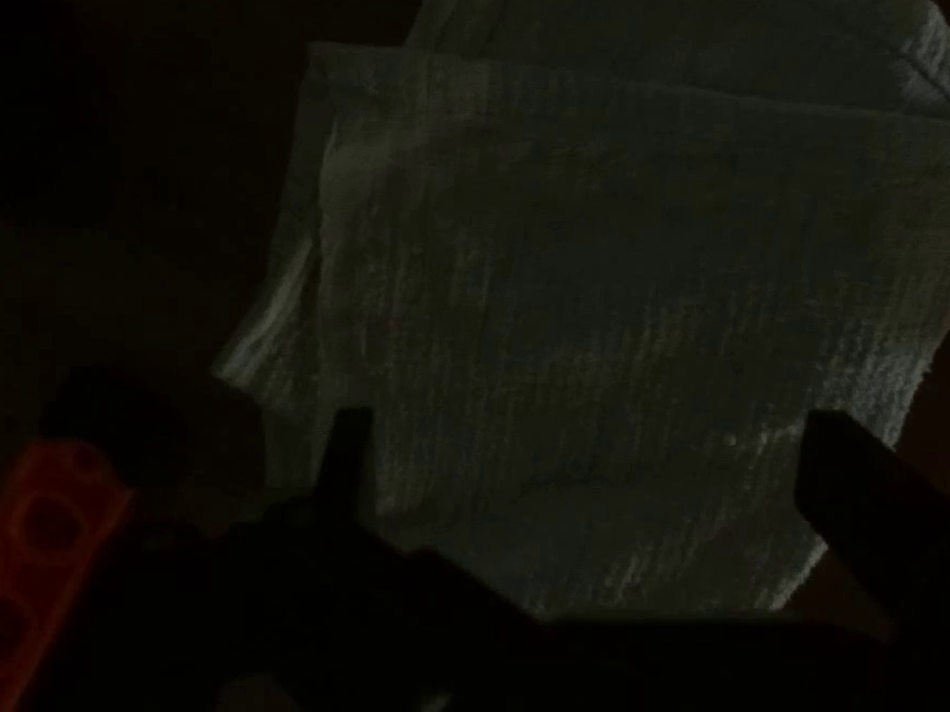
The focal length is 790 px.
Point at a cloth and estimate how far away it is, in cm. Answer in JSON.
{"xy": [642, 258], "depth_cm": 23.7}
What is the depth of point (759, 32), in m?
0.221
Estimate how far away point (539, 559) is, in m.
0.256
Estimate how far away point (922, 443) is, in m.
0.257
